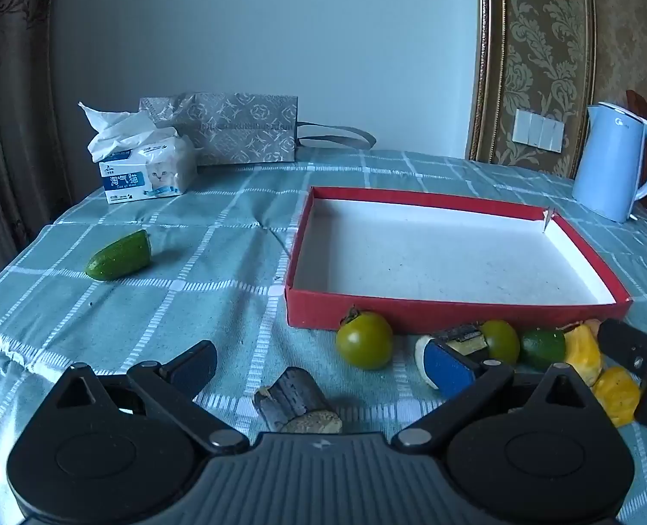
Give me the range from the camera to the point at (230, 171). Roughly is fine. -> 506 mm
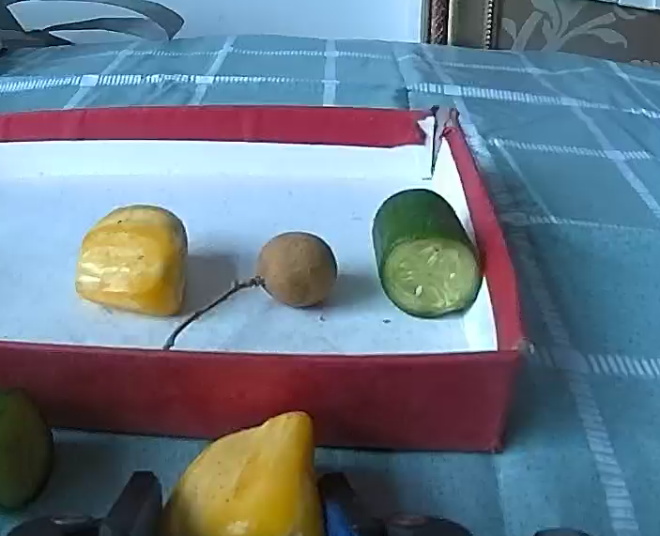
Give me the range from the camera to the point at (363, 1). Roughly is fine. -> 759 mm
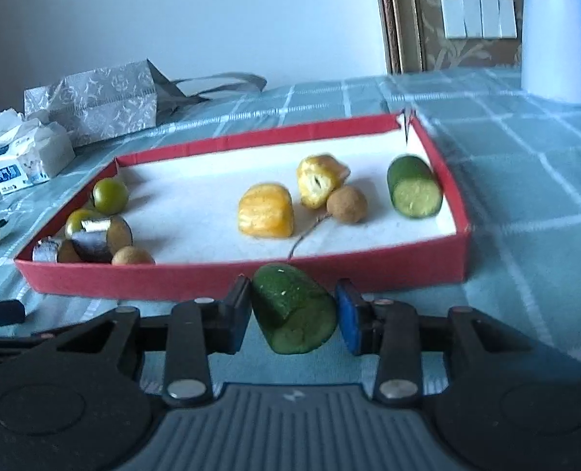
Give me the range from the camera to the point at (255, 144). Roughly is fine. -> 346 mm
